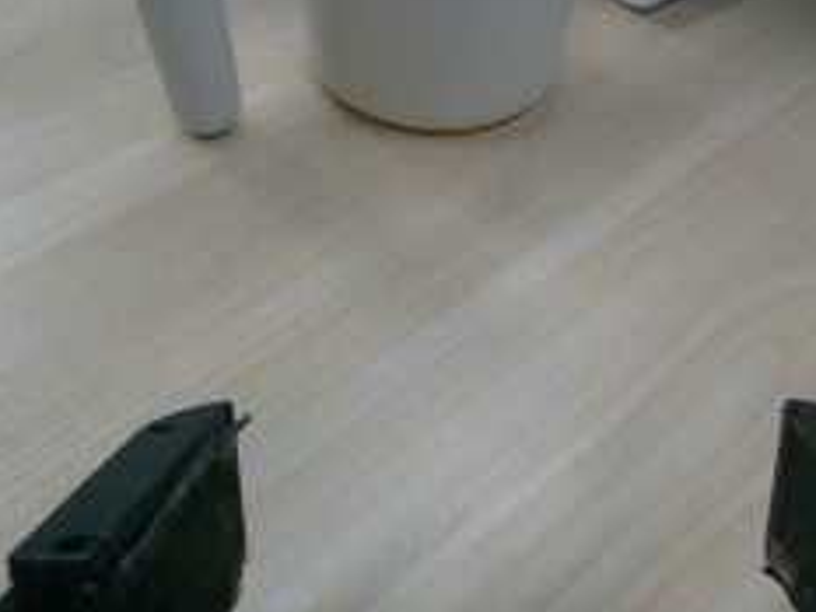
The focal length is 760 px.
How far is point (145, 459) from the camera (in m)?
0.080
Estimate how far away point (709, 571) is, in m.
0.136
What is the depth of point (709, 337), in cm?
16.7
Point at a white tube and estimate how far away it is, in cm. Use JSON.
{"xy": [176, 33], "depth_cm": 16.7}
